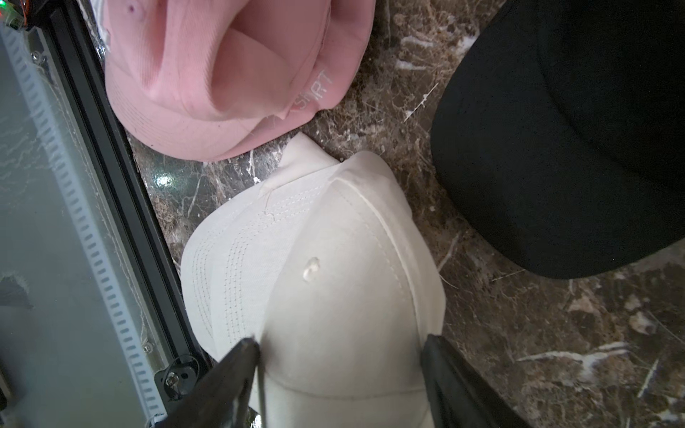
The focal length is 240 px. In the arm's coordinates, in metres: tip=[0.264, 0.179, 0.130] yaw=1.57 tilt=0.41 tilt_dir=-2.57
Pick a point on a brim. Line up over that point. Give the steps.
Brim: at (564, 211)
Spot straight below the gripper: (342, 349)
Error right in the picture ≈ 0.124 m
Error up in the picture ≈ 0.045 m
Picture right, in the arm's axes = (cos(yaw), sin(yaw)) = (cos(1.57), sin(1.57)) = (0.001, 1.000)
Picture up, in the arm's axes = (-sin(yaw), cos(yaw)) = (-1.000, 0.001)
Move = error right × picture right + error up × picture up = 0.124 × (0.001, 1.000) + 0.045 × (-1.000, 0.001) = (-0.045, 0.124) m
Goal = tip + move = (0.264, 0.179) + (-0.045, 0.124) = (0.219, 0.303) m
Distance to move = √((-0.045)² + 0.124²) = 0.132 m
Lined up already (within 0.02 m)? 0.132 ≥ 0.02, so no
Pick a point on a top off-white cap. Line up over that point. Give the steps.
Top off-white cap: at (308, 265)
Spot straight below the gripper: (342, 349)
Error right in the picture ≈ -0.015 m
Error up in the picture ≈ 0.031 m
Picture right, in the arm's axes = (cos(yaw), sin(yaw)) = (cos(1.57), sin(1.57)) = (0.001, 1.000)
Picture up, in the arm's axes = (-sin(yaw), cos(yaw)) = (-1.000, 0.001)
Move = error right × picture right + error up × picture up = -0.015 × (0.001, 1.000) + 0.031 × (-1.000, 0.001) = (-0.031, -0.015) m
Goal = tip + move = (0.264, 0.179) + (-0.031, -0.015) = (0.233, 0.164) m
Distance to move = √((-0.031)² + (-0.015)²) = 0.034 m
Lined up already (within 0.02 m)? 0.034 ≥ 0.02, so no
